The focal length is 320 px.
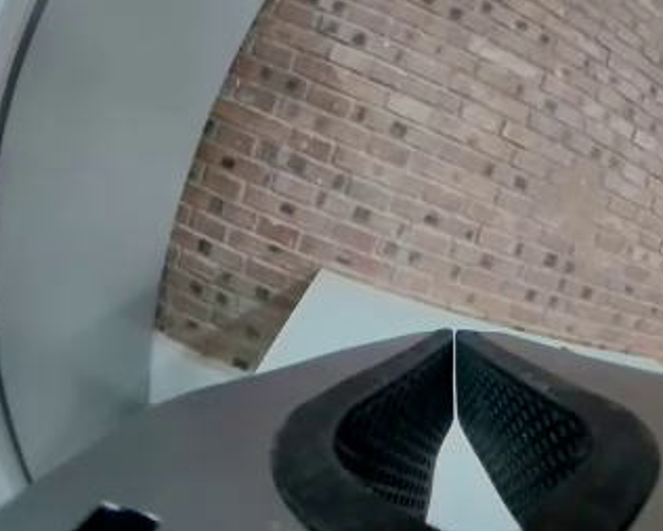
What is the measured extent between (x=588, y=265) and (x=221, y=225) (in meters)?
1.033

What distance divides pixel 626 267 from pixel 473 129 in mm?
684

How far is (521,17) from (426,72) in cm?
31.9

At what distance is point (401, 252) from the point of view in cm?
79.9

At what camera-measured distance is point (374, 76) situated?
671 millimetres

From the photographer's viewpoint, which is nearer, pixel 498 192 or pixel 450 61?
pixel 450 61

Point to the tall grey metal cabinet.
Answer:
(84, 110)

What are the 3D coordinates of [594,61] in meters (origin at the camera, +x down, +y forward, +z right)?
(-0.548, 0.541, 0.704)

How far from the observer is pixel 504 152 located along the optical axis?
2.217 ft

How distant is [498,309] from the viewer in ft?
2.669

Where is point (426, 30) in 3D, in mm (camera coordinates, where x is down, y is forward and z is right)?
(-571, 610, 200)

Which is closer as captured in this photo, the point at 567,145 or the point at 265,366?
the point at 265,366

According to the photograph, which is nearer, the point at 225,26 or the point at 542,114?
the point at 225,26

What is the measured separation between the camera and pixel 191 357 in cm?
98.7

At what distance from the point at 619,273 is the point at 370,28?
1042 mm

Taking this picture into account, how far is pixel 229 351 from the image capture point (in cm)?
96.3

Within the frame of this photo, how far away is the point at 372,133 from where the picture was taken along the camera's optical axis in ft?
2.349

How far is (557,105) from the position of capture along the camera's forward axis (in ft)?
1.996
